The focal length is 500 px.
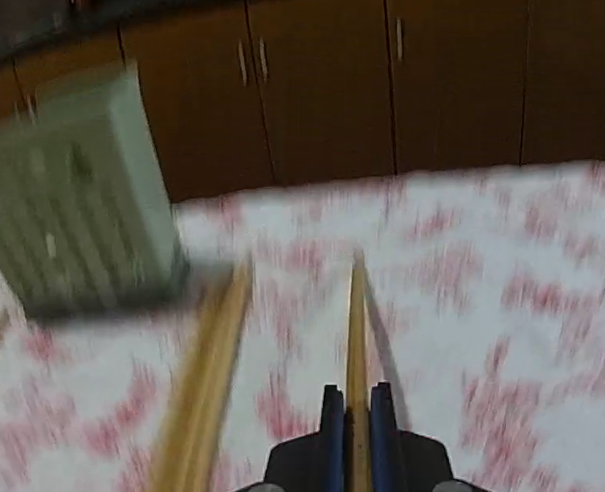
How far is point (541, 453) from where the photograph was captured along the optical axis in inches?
7.21

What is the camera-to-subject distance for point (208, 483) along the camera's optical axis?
0.656ft

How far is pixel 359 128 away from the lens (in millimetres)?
1412

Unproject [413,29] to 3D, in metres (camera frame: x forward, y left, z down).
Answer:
(1.247, -0.291, -0.602)

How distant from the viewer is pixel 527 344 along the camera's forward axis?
23.9 cm

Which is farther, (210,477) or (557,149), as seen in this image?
(557,149)

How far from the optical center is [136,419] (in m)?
0.237

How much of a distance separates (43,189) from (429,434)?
0.243 metres

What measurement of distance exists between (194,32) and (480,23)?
0.792m

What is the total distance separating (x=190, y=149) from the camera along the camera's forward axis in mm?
1444

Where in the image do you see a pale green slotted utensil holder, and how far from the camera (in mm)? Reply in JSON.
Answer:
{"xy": [70, 206], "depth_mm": 264}

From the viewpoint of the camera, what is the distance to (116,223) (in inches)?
10.79

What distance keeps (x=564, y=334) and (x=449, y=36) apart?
1222 mm

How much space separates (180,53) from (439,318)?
1.248 metres

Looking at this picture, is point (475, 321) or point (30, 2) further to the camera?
point (30, 2)

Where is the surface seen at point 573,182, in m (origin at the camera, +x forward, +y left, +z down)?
(0.376, -0.230, -0.058)

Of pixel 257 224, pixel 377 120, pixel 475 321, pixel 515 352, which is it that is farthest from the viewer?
pixel 377 120

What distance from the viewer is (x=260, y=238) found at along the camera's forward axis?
36.0cm
